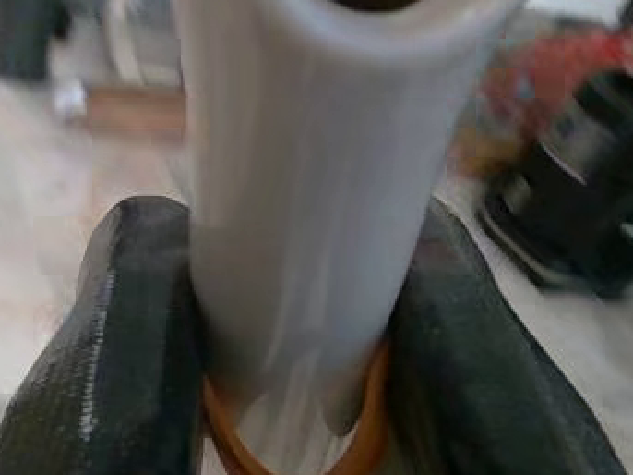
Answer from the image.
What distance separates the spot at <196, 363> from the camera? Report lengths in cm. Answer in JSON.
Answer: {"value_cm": 6.6}
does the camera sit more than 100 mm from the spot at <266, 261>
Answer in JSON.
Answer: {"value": false}
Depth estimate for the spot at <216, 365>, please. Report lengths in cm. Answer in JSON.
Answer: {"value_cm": 7.3}
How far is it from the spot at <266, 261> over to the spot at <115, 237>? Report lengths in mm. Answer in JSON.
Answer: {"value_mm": 21}
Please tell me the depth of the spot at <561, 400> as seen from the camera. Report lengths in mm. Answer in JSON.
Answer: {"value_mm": 66}
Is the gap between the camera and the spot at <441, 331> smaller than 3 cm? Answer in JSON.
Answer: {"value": false}
